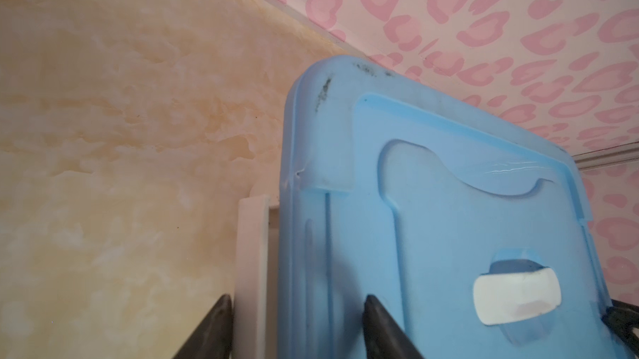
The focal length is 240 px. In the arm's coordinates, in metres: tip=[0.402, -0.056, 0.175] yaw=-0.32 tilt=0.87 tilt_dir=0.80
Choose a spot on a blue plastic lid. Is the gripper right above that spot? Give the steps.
Blue plastic lid: pixel (426, 196)
Where the gripper would land: (294, 310)
Error right in the image ≈ 0.072 m
Error up in the image ≈ 0.047 m
Image right, in the arm's axes = (cos(yaw), sin(yaw)) = (cos(-0.32), sin(-0.32)) = (0.949, -0.315)
Image up, in the arm's axes = (-sin(yaw), cos(yaw)) = (0.315, 0.949)
Move = error right × image right + error up × image up = 0.072 × (0.949, -0.315) + 0.047 × (0.315, 0.949) = (0.083, 0.022) m
New position = tip + move = (0.402, -0.056) + (0.083, 0.022) = (0.485, -0.034) m
Distance to move = √(0.083² + 0.022²) = 0.086 m
Lined up (within 0.02 m)? 0.086 ≥ 0.02, so no
